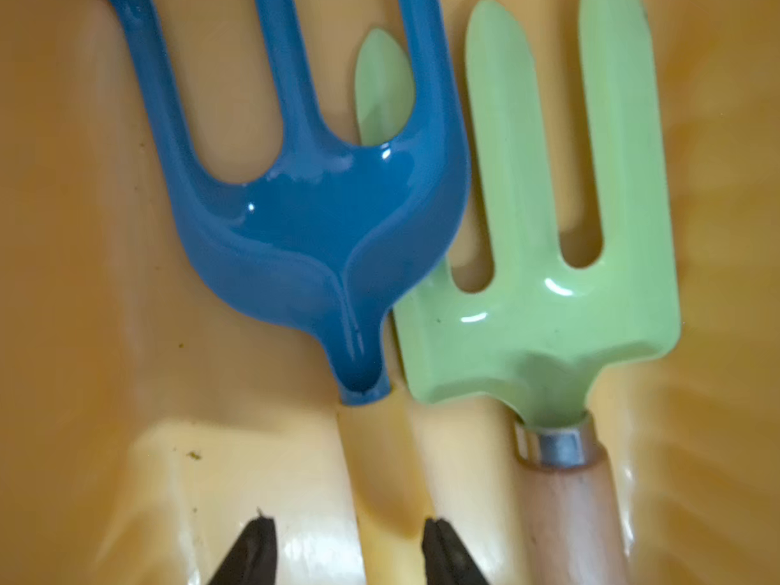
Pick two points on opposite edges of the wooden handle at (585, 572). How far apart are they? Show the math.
True span ≈ 2.2 cm
Edge pixels: (537, 581), (626, 566)
Span in the image = sqrt((626 - 537)^2 + (581 - 566)^2) = 90 px
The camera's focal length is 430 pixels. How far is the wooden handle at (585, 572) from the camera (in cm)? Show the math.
Distance from the camera = focal length * true span / span in the image = 430 * 2.2 / 90 = 10.5 cm
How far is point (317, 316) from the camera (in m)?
0.101
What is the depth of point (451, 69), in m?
0.100
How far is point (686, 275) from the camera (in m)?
0.102
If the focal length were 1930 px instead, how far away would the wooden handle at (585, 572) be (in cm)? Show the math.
Distance from the camera = focal length * true span / span in the image = 1930 * 2.2 / 90 = 47.2 cm
